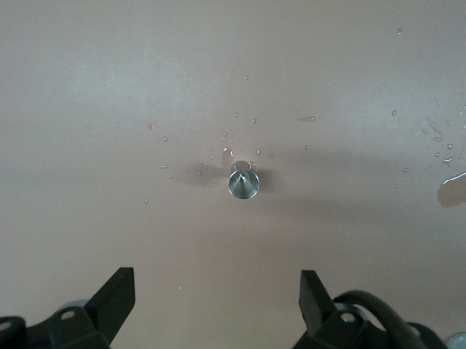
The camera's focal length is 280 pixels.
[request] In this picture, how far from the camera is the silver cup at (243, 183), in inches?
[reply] 17.2
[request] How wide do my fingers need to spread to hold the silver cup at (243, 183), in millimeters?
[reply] 48
